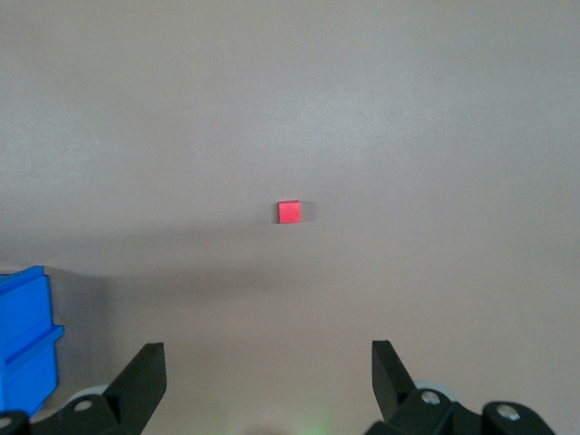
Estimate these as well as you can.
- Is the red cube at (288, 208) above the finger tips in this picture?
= yes
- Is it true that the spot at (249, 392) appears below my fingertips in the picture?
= yes
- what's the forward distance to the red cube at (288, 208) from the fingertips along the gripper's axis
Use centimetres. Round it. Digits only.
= 44
